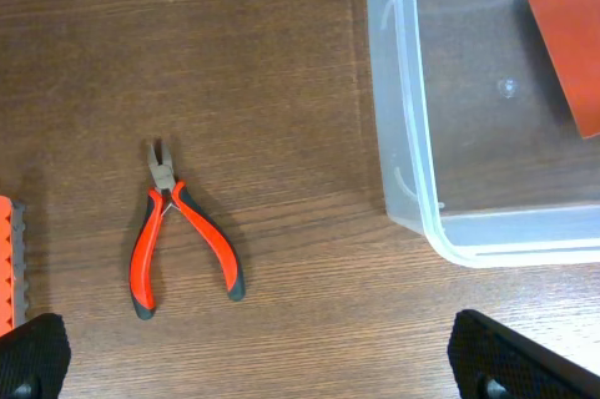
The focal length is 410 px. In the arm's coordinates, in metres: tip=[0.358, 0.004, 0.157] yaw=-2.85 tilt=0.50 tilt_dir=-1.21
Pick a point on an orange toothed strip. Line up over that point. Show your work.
Orange toothed strip: pixel (0, 268)
Going straight down, the gripper lands at: (270, 253)
Gap right in the picture ≈ -0.163 m
Gap up in the picture ≈ -0.010 m
Picture right, in the arm's axes = (cos(yaw), sin(yaw)) = (cos(-2.85), sin(-2.85)) = (-0.958, -0.287)
Picture up, in the arm's axes = (-sin(yaw), cos(yaw)) = (0.287, -0.958)
Move = gap right · picture right + gap up · picture up = -0.163 · (-0.958, -0.287) + (-0.010) · (0.287, -0.958) = (0.153, 0.056) m
Goal = tip + move = (0.358, 0.004) + (0.153, 0.056) = (0.511, 0.060) m
Length of the move = √(0.153² + 0.056²) = 0.163 m
Already lined up (within 0.02 m)? 0.163 ≥ 0.02, so no
